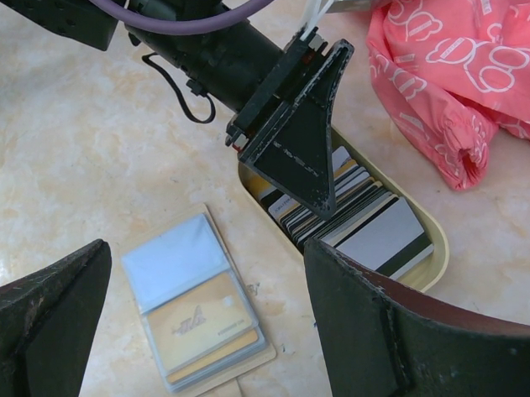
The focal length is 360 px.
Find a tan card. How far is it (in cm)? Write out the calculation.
Position in the image: (195, 323)
Endpoints: (155, 345), (241, 298)
Span in the image = √((241 − 155)² + (345 − 298)²) = 98 px
Real span ≈ 8.7 cm
Depth = focal length × real span ÷ span in the image = 360 × 8.7 ÷ 98 = 32.0 cm
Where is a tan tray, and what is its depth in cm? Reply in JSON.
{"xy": [425, 273], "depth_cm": 29.4}
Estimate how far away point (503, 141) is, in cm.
33.5
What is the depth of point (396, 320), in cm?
7.7
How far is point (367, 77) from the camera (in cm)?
38.9
